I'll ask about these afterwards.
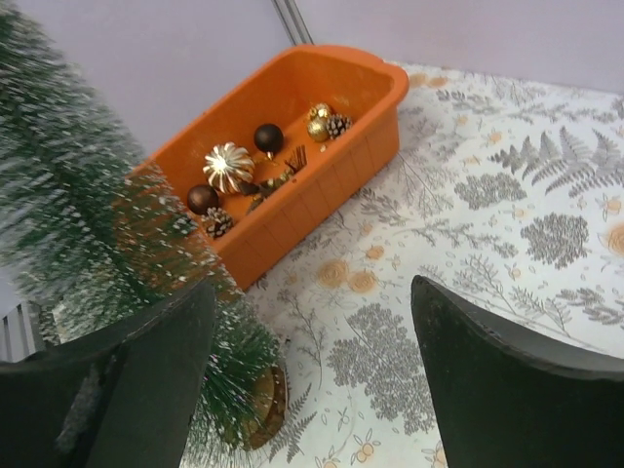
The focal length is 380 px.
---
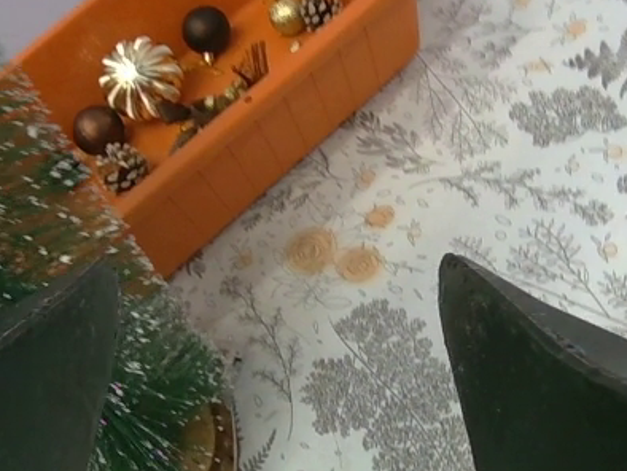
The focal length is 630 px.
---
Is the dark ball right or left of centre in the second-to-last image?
left
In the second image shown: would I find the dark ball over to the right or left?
left
